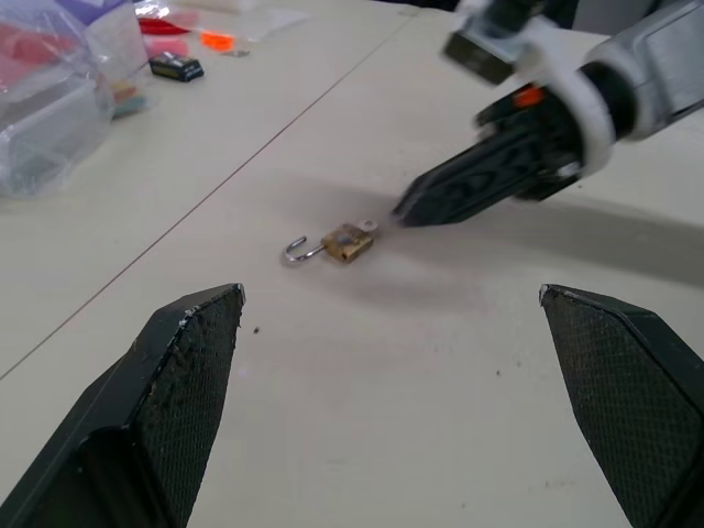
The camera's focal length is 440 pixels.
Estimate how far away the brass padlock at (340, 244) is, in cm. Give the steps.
True size: about 5.7 cm
Edge pixels: (288, 261), (376, 234)
Size in the image = sqrt((376 - 288)^2 + (261 - 234)^2) = 92 px
Depth = focal length * true size / size in the image = 440 * 5.7 / 92 = 27.3 cm
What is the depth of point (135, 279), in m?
0.23
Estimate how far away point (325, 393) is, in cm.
18.9
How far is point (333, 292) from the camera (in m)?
0.23
